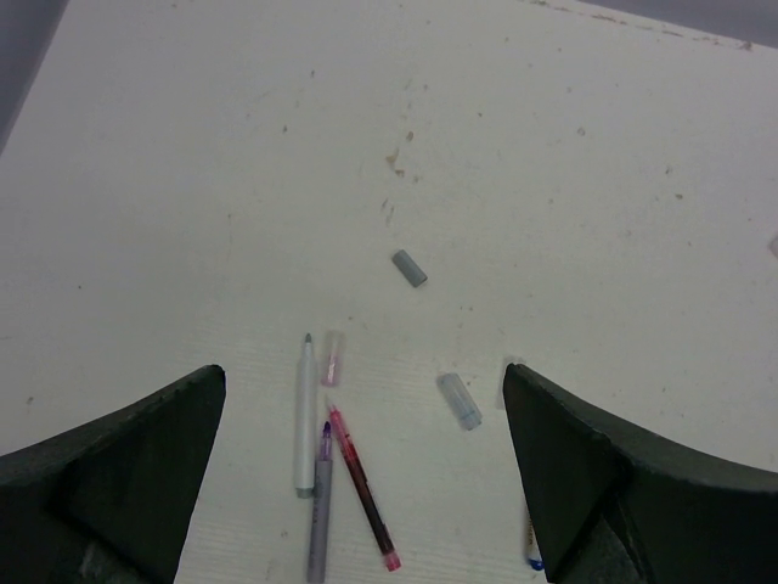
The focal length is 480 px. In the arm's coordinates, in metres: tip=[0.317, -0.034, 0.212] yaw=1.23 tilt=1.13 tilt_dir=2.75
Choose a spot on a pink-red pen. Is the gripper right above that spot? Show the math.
Pink-red pen: at (338, 426)
Where the gripper would land: (350, 409)
Error right in the image ≈ -0.009 m
Error up in the image ≈ -0.012 m
Image right, in the arm's axes = (cos(yaw), sin(yaw)) = (cos(1.23), sin(1.23)) = (0.334, 0.942)
Image up, in the arm's axes = (-sin(yaw), cos(yaw)) = (-0.942, 0.334)
Move = error right * image right + error up * image up = -0.009 * (0.334, 0.942) + (-0.012) * (-0.942, 0.334) = (0.008, -0.012) m
Goal = tip + move = (0.317, -0.034) + (0.008, -0.012) = (0.325, -0.046) m
Distance to move = sqrt(0.008^2 + (-0.012)^2) = 0.014 m
Lined up (within 0.02 m)? 0.014 < 0.02, so yes
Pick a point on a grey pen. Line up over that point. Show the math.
Grey pen: at (320, 523)
Where the gripper would land: (350, 409)
Error right in the image ≈ -0.019 m
Error up in the image ≈ -0.073 m
Image right, in the arm's axes = (cos(yaw), sin(yaw)) = (cos(1.23), sin(1.23)) = (0.334, 0.942)
Image up, in the arm's axes = (-sin(yaw), cos(yaw)) = (-0.942, 0.334)
Move = error right * image right + error up * image up = -0.019 * (0.334, 0.942) + (-0.073) * (-0.942, 0.334) = (0.062, -0.042) m
Goal = tip + move = (0.317, -0.034) + (0.062, -0.042) = (0.379, -0.076) m
Distance to move = sqrt(0.062^2 + (-0.042)^2) = 0.075 m
Lined up before moving (within 0.02 m)? 0.075 >= 0.02, so no
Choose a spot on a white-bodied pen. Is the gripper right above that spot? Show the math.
White-bodied pen: at (306, 392)
Where the gripper would land: (350, 409)
Error right in the image ≈ -0.031 m
Error up in the image ≈ 0.011 m
Image right, in the arm's axes = (cos(yaw), sin(yaw)) = (cos(1.23), sin(1.23)) = (0.334, 0.942)
Image up, in the arm's axes = (-sin(yaw), cos(yaw)) = (-0.942, 0.334)
Move = error right * image right + error up * image up = -0.031 * (0.334, 0.942) + 0.011 * (-0.942, 0.334) = (-0.021, -0.026) m
Goal = tip + move = (0.317, -0.034) + (-0.021, -0.026) = (0.296, -0.060) m
Distance to move = sqrt((-0.021)^2 + (-0.026)^2) = 0.033 m
Lined up (within 0.02 m)? 0.033 >= 0.02, so no
